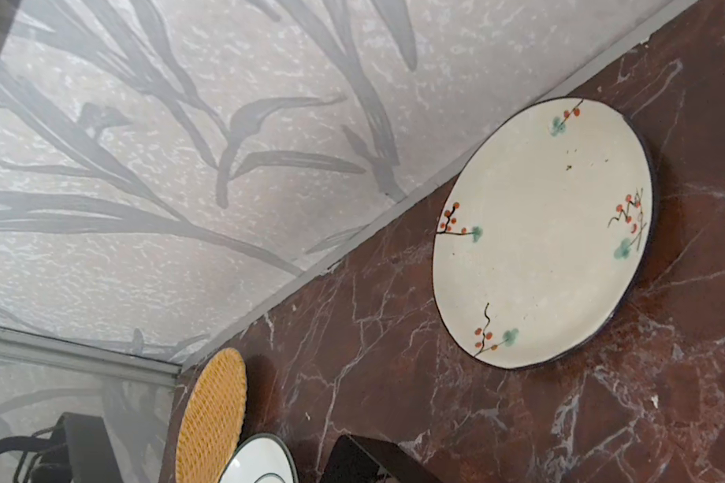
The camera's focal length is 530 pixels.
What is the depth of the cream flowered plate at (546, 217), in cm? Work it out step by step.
Actual size ≈ 19.6 cm
Edge pixels: (480, 358), (606, 105)
Apparent size = √((606 - 480)² + (358 - 105)²) = 283 px
Depth = focal length · actual size / apparent size = 530 · 19.6 / 283 = 36.7 cm
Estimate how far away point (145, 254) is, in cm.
66.4
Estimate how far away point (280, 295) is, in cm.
71.6
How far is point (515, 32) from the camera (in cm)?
44.3
